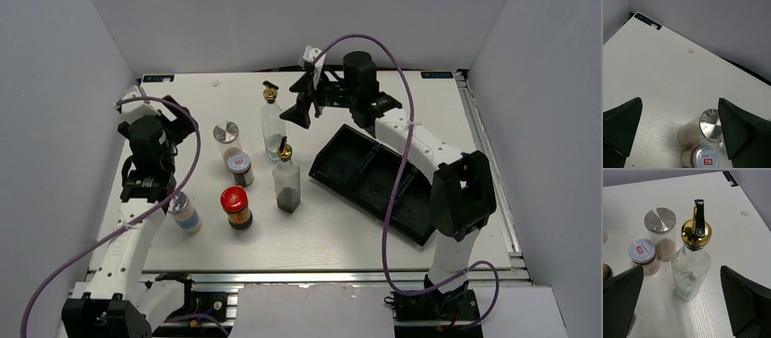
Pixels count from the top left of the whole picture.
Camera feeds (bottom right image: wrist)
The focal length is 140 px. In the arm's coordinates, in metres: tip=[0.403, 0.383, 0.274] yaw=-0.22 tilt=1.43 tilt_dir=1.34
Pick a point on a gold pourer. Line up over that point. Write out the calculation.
Gold pourer: at (691, 268)
Spot straight below the gripper: (678, 310)
Offset right in the image: about 0.016 m
Offset up in the image: about 0.029 m
Image right, in the arm's axes = (cos(yaw), sin(yaw)) = (cos(-0.22), sin(-0.22)) = (0.976, -0.218)
Image up, in the arm's axes = (-sin(yaw), cos(yaw)) = (0.218, 0.976)
Move = offset right * image right + offset up * image up = 0.016 * (0.976, -0.218) + 0.029 * (0.218, 0.976) = (0.022, 0.025) m
New position = tip + move = (0.403, 0.383) + (0.022, 0.025) = (0.425, 0.408) m
Length of the move = sqrt(0.022^2 + 0.025^2) = 0.033 m
Lined up to begin with (within 0.02 m)? 0.033 >= 0.02, so no
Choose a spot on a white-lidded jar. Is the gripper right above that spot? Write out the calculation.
White-lidded jar: at (642, 255)
Spot straight below the gripper: (678, 310)
Offset right in the image: about -0.088 m
Offset up in the image: about 0.099 m
Image right, in the arm's axes = (cos(yaw), sin(yaw)) = (cos(-0.22), sin(-0.22)) = (0.976, -0.218)
Image up, in the arm's axes = (-sin(yaw), cos(yaw)) = (0.218, 0.976)
Move = offset right * image right + offset up * image up = -0.088 * (0.976, -0.218) + 0.099 * (0.218, 0.976) = (-0.064, 0.116) m
New position = tip + move = (0.403, 0.383) + (-0.064, 0.116) = (0.339, 0.499) m
Length of the move = sqrt((-0.064)^2 + 0.116^2) = 0.132 m
Lined up (within 0.02 m)? 0.132 >= 0.02, so no
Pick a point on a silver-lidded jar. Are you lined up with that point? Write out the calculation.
Silver-lidded jar: at (661, 232)
Spot straight below the gripper: (678, 310)
Offset right in the image: about -0.044 m
Offset up in the image: about 0.127 m
Image right, in the arm's axes = (cos(yaw), sin(yaw)) = (cos(-0.22), sin(-0.22)) = (0.976, -0.218)
Image up, in the arm's axes = (-sin(yaw), cos(yaw)) = (0.218, 0.976)
Move = offset right * image right + offset up * image up = -0.044 * (0.976, -0.218) + 0.127 * (0.218, 0.976) = (-0.015, 0.134) m
New position = tip + move = (0.403, 0.383) + (-0.015, 0.134) = (0.388, 0.517) m
Length of the move = sqrt((-0.015)^2 + 0.134^2) = 0.135 m
Lined up (within 0.02 m)? 0.135 >= 0.02, so no
